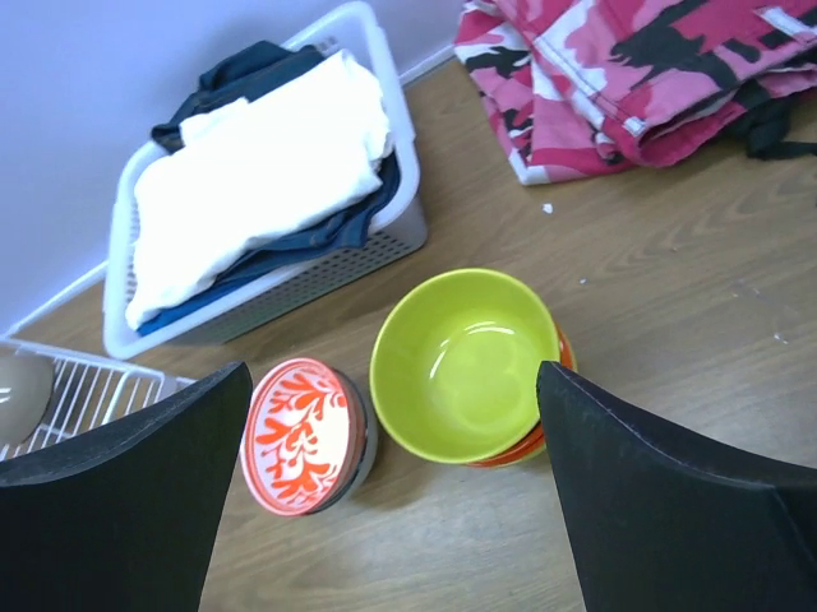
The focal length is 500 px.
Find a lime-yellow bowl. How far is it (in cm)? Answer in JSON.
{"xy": [464, 343], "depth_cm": 32.6}
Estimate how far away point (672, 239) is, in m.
0.36
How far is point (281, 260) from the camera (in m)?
0.38
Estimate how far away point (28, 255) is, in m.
0.69
